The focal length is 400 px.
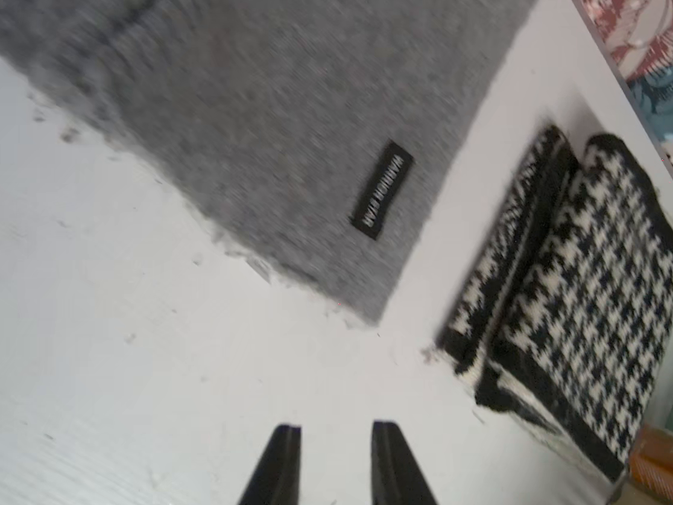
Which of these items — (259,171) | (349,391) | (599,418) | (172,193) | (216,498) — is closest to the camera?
(259,171)

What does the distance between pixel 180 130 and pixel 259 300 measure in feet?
0.35

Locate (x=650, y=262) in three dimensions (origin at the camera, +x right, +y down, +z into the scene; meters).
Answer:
(0.254, 0.006, 0.328)

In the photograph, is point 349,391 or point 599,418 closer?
point 349,391

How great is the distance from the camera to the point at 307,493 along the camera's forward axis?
262 mm

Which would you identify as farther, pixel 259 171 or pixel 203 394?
pixel 203 394

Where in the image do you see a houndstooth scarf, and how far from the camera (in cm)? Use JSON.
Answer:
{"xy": [582, 293], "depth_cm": 28.9}

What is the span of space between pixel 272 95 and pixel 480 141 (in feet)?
0.59

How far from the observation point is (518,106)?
0.31 meters

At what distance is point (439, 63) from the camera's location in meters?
0.22

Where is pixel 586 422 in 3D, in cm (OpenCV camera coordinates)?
(18.1, 11.3, 30.4)

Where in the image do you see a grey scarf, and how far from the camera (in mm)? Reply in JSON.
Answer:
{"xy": [256, 61], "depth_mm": 178}

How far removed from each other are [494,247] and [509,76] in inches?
5.01

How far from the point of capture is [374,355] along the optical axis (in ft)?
0.90

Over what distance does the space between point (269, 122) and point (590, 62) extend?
32.0 centimetres

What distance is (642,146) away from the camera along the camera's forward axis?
391 millimetres

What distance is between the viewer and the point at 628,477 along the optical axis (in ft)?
1.32

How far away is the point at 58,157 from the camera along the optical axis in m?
0.19

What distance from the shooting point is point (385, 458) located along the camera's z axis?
0.280ft
